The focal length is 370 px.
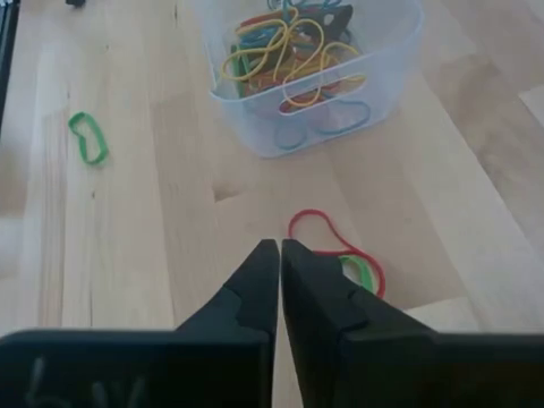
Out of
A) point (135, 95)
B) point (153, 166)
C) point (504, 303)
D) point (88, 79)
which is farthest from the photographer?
point (88, 79)

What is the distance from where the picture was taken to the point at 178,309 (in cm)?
25.9

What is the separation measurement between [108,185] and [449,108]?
28.8 centimetres

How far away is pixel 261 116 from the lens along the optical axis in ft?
0.816

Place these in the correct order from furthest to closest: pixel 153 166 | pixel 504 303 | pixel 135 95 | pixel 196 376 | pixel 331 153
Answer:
pixel 135 95
pixel 153 166
pixel 331 153
pixel 504 303
pixel 196 376

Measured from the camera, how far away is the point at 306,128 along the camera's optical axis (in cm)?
27.7

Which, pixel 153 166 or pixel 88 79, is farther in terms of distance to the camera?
pixel 88 79

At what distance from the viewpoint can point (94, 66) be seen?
40.3 centimetres

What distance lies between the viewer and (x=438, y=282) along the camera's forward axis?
23.6 cm

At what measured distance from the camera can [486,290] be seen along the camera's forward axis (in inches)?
9.02

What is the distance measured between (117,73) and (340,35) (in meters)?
0.236

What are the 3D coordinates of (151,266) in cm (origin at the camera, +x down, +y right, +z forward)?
(4.9, -9.3, 27.8)

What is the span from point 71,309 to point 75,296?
11 millimetres

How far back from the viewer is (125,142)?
341 mm

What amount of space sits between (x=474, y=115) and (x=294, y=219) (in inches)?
5.98

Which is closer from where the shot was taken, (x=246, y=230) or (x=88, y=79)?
(x=246, y=230)

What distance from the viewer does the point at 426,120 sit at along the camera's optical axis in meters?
0.288

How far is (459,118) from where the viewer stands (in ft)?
0.929

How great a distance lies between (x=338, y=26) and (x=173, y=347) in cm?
33.7

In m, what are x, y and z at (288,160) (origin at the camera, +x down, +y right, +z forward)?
(-0.035, 0.012, 0.296)

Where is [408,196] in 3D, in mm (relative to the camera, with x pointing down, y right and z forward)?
(-5, 93, 264)

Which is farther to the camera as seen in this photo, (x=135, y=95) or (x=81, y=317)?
(x=135, y=95)

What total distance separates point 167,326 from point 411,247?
0.572 feet
